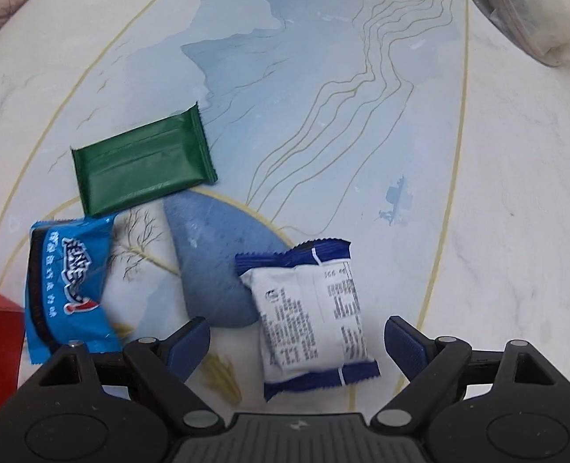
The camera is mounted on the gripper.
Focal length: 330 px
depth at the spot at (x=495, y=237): 20.9cm
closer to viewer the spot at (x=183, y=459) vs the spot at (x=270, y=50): the spot at (x=183, y=459)
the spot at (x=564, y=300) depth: 20.7cm
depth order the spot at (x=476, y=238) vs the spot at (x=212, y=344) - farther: the spot at (x=476, y=238)
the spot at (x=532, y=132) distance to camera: 24.6cm
